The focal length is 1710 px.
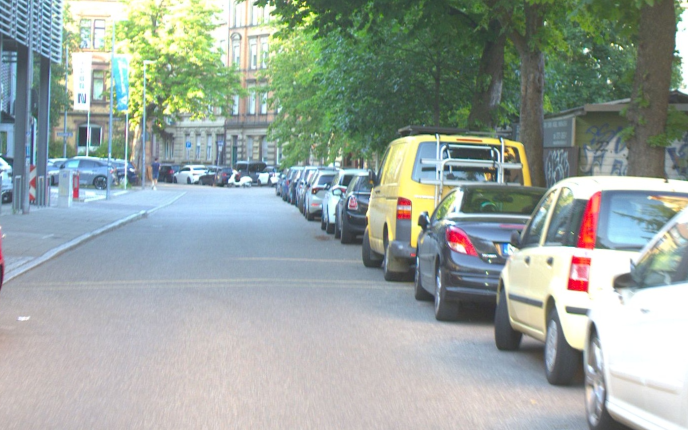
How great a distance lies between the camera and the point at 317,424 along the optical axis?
9.90 metres

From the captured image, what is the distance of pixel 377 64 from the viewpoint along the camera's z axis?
47995mm

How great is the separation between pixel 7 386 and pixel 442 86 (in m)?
38.4

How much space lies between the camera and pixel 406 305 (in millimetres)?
18643

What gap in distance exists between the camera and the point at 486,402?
36.7 feet

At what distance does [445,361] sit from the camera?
13631mm

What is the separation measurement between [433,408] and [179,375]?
2.12 m

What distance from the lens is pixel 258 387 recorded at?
11459mm

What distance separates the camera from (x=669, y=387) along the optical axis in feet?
27.2

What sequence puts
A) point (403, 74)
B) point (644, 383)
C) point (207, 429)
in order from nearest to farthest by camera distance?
point (644, 383) < point (207, 429) < point (403, 74)

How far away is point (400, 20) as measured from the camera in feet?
147

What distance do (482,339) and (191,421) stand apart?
234 inches

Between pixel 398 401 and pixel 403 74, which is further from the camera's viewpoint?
pixel 403 74

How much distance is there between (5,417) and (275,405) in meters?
1.73

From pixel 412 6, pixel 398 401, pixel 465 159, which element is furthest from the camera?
pixel 412 6

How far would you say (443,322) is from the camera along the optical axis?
16.9 m

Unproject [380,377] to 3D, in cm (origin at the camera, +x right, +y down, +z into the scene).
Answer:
(26, 116, 1238)

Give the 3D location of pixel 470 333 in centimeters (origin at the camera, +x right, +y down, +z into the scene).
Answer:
(117, 109, 1593)

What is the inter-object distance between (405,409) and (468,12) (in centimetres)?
3076

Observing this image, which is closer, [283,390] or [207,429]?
[207,429]

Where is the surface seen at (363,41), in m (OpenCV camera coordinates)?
(0.54, -4.89, 48.64)

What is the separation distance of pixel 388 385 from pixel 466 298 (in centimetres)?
515

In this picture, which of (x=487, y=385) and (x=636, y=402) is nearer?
(x=636, y=402)
